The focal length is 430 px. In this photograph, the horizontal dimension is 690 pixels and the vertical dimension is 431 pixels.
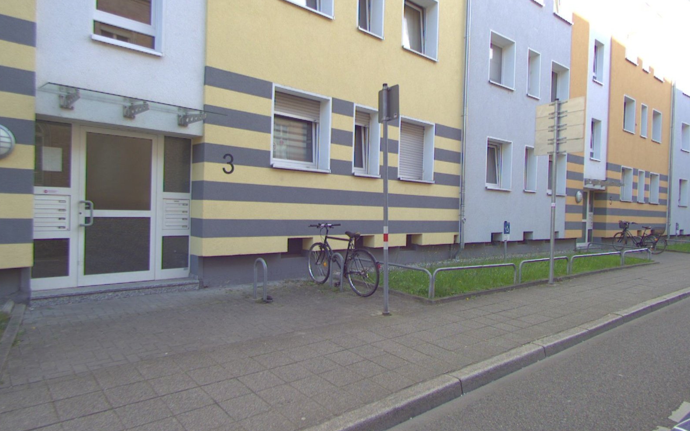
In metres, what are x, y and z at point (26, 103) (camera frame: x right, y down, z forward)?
(-3.72, -1.26, 5.00)

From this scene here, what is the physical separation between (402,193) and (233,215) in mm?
4082

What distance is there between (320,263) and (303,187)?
1345 mm

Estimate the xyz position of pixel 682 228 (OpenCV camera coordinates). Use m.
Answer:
(17.03, 0.61, 22.10)

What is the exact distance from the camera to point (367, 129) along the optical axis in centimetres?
912

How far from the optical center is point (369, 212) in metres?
8.89

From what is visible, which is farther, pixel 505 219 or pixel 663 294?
pixel 505 219

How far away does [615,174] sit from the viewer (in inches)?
664

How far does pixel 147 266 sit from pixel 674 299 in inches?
354

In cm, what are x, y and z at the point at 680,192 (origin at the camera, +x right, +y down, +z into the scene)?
(1667, -112, 2180)

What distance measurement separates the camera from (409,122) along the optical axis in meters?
10.0

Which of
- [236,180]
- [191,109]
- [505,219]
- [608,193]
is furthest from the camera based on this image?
[608,193]

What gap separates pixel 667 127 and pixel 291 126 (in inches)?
808

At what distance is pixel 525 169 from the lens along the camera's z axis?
1283 centimetres

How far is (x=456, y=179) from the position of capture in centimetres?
1085

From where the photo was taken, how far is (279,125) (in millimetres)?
7912

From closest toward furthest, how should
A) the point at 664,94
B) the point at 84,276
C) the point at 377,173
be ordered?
1. the point at 84,276
2. the point at 377,173
3. the point at 664,94

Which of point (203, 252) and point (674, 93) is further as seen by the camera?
point (674, 93)

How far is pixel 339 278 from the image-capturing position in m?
7.23

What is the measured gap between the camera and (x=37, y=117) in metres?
5.46

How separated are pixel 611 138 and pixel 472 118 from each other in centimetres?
874

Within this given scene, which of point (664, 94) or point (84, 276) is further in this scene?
point (664, 94)

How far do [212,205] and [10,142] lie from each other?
2.56 metres
